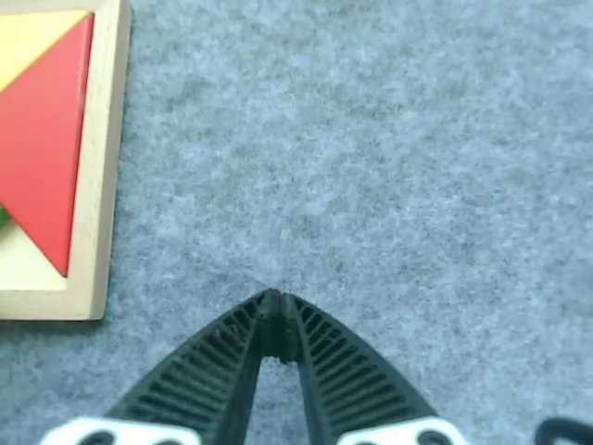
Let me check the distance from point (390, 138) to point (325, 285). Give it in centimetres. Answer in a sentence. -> The estimated distance from point (325, 285) to point (390, 138) is 5.6 cm.
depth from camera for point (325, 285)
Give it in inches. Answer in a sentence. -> Relative to the camera, point (325, 285) sits at a depth of 5.5 in.
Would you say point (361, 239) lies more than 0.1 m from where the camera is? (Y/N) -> Y
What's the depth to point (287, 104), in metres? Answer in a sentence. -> The estimated depth of point (287, 104) from the camera is 0.153 m.
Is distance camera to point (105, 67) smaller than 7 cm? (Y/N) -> N
